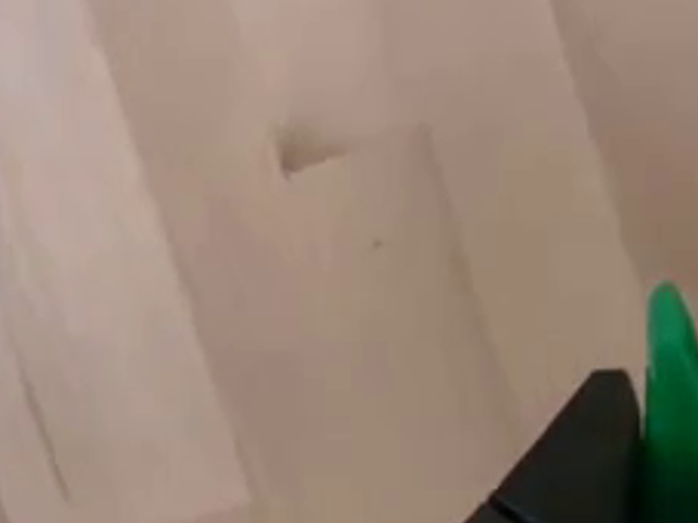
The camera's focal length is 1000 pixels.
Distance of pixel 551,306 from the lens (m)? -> About 0.285 m
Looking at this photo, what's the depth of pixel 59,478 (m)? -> About 0.366 m
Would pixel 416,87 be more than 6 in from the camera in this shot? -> Yes
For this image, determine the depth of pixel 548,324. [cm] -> About 28.6 cm
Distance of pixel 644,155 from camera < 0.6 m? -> Yes
